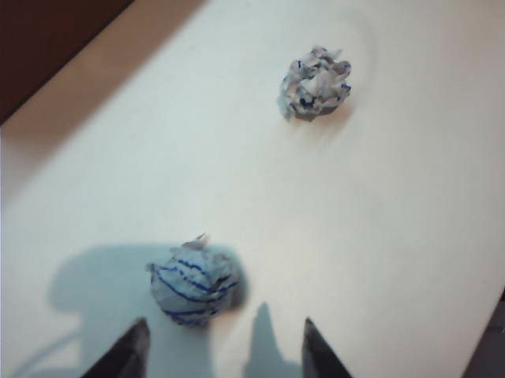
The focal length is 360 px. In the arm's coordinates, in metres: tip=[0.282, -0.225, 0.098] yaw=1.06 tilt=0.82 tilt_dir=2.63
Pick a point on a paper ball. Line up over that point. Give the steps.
Paper ball: pixel (192, 282)
Spot straight below the gripper: (236, 322)
Error right in the picture ≈ -0.016 m
Error up in the picture ≈ 0.015 m
Picture right, in the arm's axes = (cos(yaw), sin(yaw)) = (cos(1.06), sin(1.06)) = (0.489, 0.872)
Picture up, in the arm's axes = (-sin(yaw), cos(yaw)) = (-0.872, 0.489)
Move = error right × picture right + error up × picture up = -0.016 × (0.489, 0.872) + 0.015 × (-0.872, 0.489) = (-0.021, -0.007) m
Goal = tip + move = (0.282, -0.225) + (-0.021, -0.007) = (0.261, -0.232) m
Length of the move = √((-0.021)² + (-0.007)²) = 0.022 m
Lined up before moving (within 0.02 m)? 0.022 ≥ 0.02, so no
